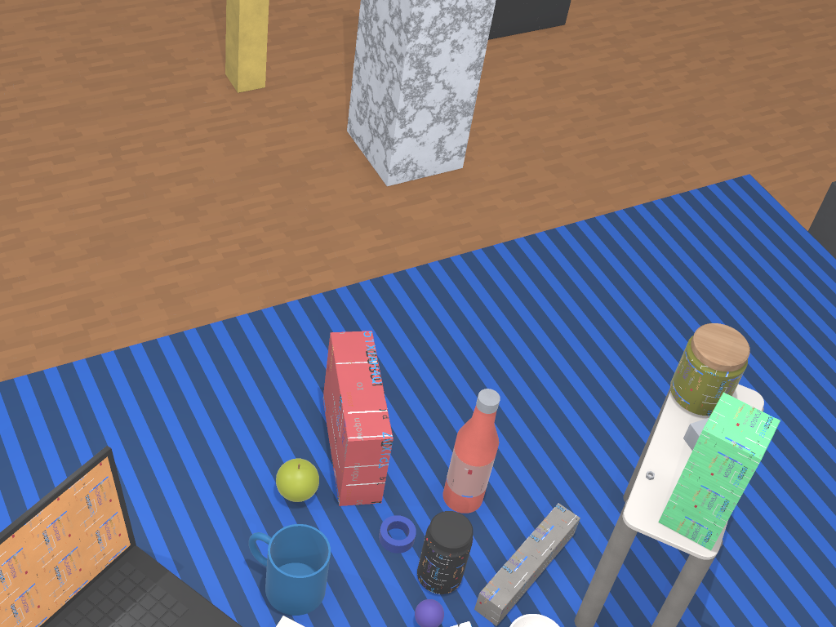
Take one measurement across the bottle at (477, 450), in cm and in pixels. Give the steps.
Physical size ≈ 5.7 cm
Edges: (455, 445), (494, 455)
Size in pixels = √((494 − 455)² + (455 − 445)²) = 40 px
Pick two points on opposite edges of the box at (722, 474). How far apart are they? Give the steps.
Physical size ≈ 6.9 cm
Edges: (689, 457), (746, 486)
Size in pixels = √((746 − 689)² + (486 − 457)²) = 64 px
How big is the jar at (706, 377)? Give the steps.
Physical size ≈ 12.0 cm
Edges: (692, 411), (728, 327)
Size in pixels = √((728 − 692)² + (411 − 327)²) = 91 px
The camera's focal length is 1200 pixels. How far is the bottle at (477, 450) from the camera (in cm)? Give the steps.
Distance = focal length × physical size ÷ size in pixels = 1200 × 5.7 ÷ 40 = 171.0 cm
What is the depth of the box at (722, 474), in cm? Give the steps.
Distance = focal length × physical size ÷ size in pixels = 1200 × 6.9 ÷ 64 = 129.4 cm
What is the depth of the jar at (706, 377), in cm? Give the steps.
Distance = focal length × physical size ÷ size in pixels = 1200 × 12.0 ÷ 91 = 158.2 cm
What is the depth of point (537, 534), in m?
1.699
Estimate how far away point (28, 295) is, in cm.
287.7
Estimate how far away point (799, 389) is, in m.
2.022
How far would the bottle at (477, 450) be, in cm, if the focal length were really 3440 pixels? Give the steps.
Distance = focal length × physical size ÷ size in pixels = 3440 × 5.7 ÷ 40 = 490.2 cm
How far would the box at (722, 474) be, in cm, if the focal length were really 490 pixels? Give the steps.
Distance = focal length × physical size ÷ size in pixels = 490 × 6.9 ÷ 64 = 52.8 cm
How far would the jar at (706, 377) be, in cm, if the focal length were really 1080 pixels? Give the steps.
Distance = focal length × physical size ÷ size in pixels = 1080 × 12.0 ÷ 91 = 142.4 cm
